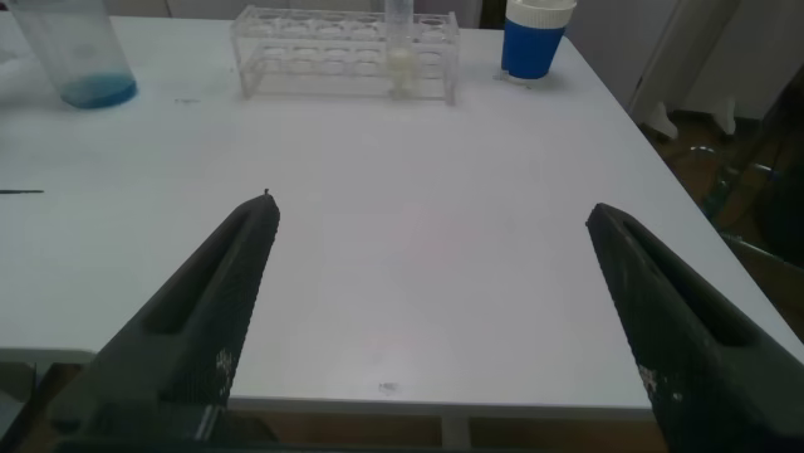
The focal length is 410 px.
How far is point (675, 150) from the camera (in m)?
1.644
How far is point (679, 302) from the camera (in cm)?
8.3
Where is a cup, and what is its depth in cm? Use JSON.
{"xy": [537, 18], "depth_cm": 44.6}
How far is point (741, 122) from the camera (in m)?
1.766
